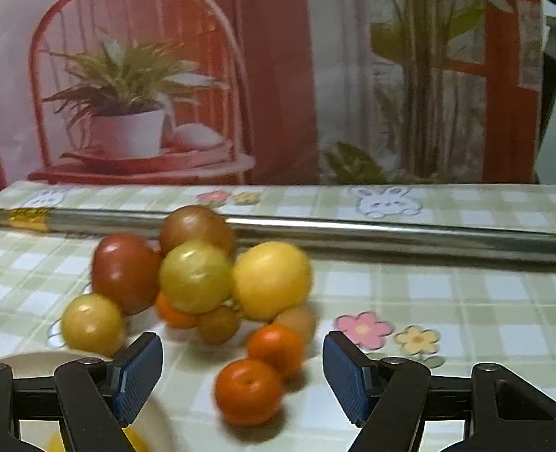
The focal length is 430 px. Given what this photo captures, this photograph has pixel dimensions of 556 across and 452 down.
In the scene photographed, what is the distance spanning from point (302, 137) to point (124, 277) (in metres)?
0.47

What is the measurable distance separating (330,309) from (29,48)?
71.6 cm

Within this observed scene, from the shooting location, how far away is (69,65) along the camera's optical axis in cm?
67.1

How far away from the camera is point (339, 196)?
0.49 m

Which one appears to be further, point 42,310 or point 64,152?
point 64,152

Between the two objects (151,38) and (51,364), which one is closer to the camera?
(51,364)

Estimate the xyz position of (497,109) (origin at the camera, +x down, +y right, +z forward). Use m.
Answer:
(-0.191, 0.360, 0.626)

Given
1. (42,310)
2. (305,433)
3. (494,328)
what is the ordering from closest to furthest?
(305,433), (494,328), (42,310)

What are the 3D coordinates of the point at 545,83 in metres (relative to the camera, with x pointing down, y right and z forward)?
(-0.313, 0.593, 0.783)

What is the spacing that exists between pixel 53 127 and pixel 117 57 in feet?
0.65

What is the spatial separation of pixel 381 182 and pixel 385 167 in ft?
0.09

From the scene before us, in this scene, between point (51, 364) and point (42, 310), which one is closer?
point (51, 364)

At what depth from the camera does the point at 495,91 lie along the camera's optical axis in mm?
615

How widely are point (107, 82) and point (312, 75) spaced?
350 mm

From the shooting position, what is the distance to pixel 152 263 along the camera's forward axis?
1.031ft

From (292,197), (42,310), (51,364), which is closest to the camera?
(51,364)

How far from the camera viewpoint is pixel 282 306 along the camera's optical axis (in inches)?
11.21

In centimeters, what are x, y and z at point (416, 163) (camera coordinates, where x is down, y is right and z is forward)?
(-10.4, 23.2, 69.5)

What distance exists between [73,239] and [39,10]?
48.4 centimetres

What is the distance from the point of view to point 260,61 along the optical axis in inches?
25.64

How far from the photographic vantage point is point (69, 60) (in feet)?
2.19

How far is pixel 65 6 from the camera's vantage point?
61.7 centimetres

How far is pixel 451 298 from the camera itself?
31.2 cm
